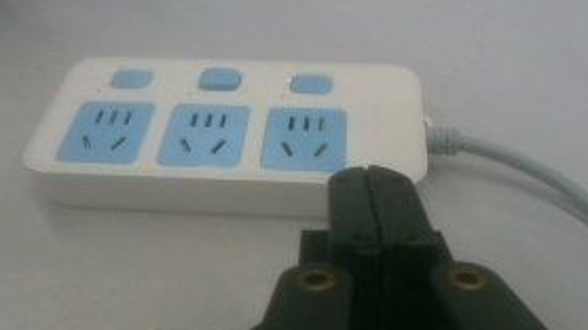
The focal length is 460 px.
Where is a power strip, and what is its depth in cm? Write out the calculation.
Position in the image: (180, 136)
Edge pixels: (37, 131), (424, 143)
Span in pixels = sqrt((424 - 37)**2 + (143 - 131)**2) = 387 px
Physical span ~ 16.5 cm
Depth = focal length * physical span / span in pixels = 460 * 16.5 / 387 = 19.6 cm
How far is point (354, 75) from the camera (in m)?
0.21
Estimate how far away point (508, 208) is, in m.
0.21
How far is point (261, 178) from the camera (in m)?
0.18
